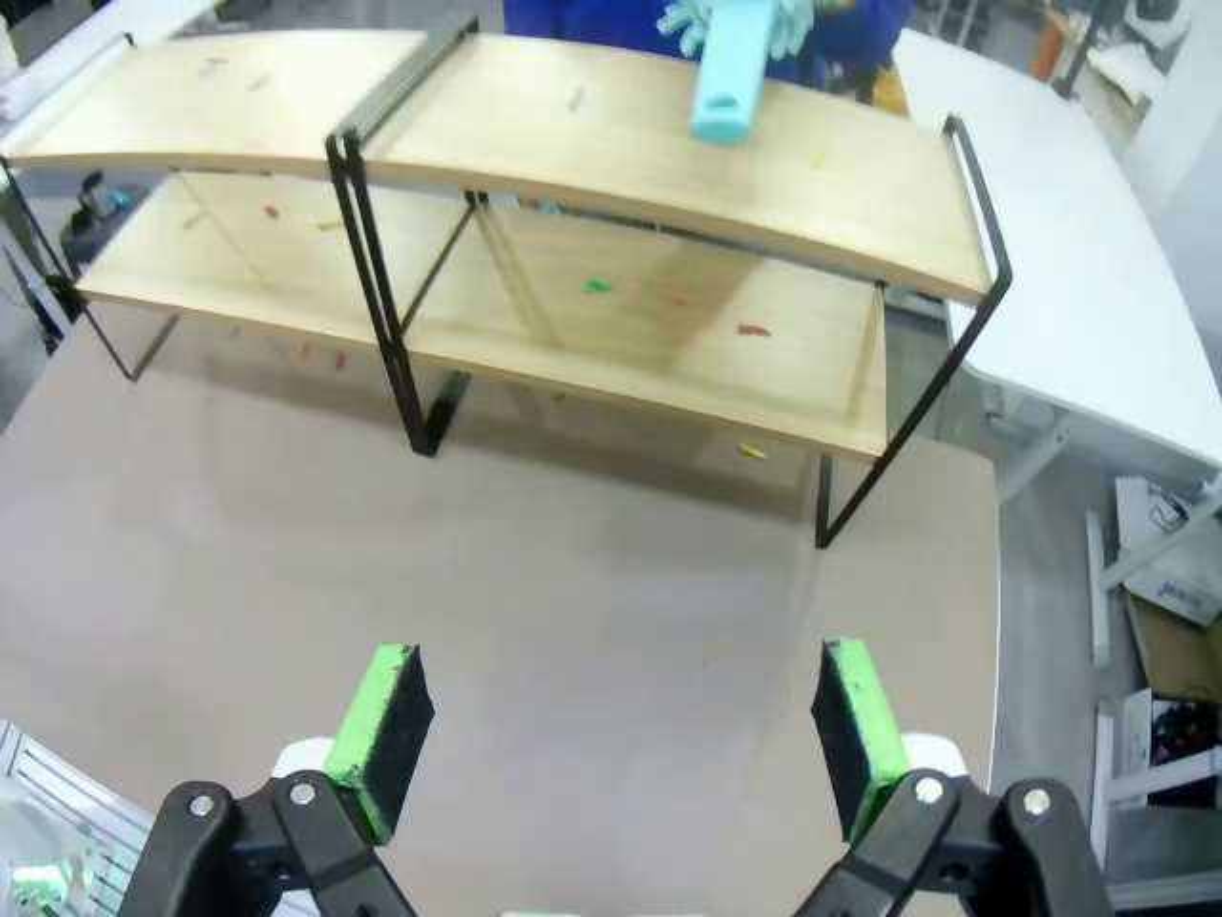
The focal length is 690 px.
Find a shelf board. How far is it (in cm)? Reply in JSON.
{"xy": [510, 310], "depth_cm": 56.1}
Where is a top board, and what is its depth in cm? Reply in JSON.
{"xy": [842, 186], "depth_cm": 39.6}
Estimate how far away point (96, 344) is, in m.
0.72
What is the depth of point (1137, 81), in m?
1.70
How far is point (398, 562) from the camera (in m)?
0.61
